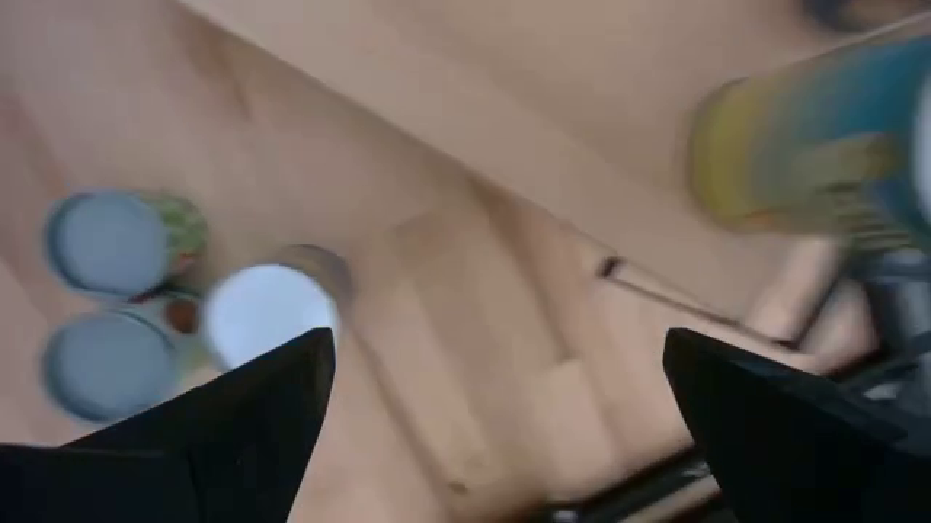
<question>State the distance between the gripper fingertips and the can near 124,234.
A. 1.294 m
B. 0.752 m
C. 0.254 m
D. 0.437 m</question>
<answer>C</answer>
<question>Must the end effector translate rightward to align with the grey-blue lid near 108,362?
A. Yes
B. No</question>
<answer>B</answer>
<question>How deep is the grey-blue lid near 108,362 relative to the fingertips, in the gripper's pointing direction?
A. 0.245 m
B. 0.024 m
C. 0.113 m
D. 0.052 m</question>
<answer>C</answer>
<question>Homework: given the wrist camera view, must the robot's hand move up or down to point directly at the grey-blue lid near 108,362?
A. down
B. up</question>
<answer>A</answer>
